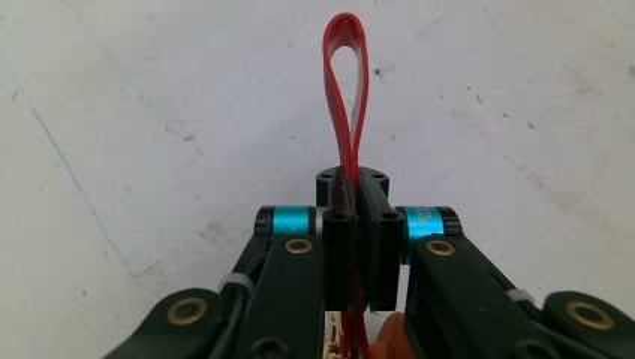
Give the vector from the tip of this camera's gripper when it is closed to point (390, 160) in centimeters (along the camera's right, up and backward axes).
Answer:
(2.8, 1.7, -5.6)

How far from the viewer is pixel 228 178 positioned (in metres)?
0.17

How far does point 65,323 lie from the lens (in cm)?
14.6

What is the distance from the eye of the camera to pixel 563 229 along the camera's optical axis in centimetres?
15.3

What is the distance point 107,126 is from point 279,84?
101 millimetres

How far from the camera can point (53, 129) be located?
18.4cm

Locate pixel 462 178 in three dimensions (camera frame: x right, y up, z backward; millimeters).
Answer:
(73, 0, -164)

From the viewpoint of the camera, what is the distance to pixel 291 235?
0.252 ft

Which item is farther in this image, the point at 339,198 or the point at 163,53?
the point at 163,53

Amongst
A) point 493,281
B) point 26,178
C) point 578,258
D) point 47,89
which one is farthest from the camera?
point 47,89

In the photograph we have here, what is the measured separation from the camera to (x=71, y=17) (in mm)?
216

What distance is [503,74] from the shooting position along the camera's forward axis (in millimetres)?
186

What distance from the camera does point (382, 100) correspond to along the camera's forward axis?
7.19 inches

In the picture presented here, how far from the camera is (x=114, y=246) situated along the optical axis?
0.518 feet

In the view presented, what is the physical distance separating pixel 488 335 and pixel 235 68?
0.616ft

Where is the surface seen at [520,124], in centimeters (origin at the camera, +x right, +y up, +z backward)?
(10.9, 3.0, -17.4)

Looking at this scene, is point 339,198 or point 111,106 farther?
point 111,106

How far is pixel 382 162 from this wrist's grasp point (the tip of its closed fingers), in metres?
0.06

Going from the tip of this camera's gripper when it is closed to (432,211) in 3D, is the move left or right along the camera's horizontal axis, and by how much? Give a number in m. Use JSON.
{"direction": "right", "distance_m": 0.021}

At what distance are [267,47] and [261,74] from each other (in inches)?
0.81

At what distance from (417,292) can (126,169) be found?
0.534 feet

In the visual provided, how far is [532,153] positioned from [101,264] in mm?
223

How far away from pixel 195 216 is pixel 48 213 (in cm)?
7.7

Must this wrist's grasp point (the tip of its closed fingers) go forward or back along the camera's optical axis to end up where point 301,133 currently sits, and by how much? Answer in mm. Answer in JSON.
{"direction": "forward", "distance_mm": 63}

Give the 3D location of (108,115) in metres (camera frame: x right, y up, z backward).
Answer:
(-0.121, 0.037, -0.186)

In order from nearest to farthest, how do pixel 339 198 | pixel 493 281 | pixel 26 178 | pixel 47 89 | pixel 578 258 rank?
1. pixel 493 281
2. pixel 339 198
3. pixel 578 258
4. pixel 26 178
5. pixel 47 89

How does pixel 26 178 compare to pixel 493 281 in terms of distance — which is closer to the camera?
pixel 493 281
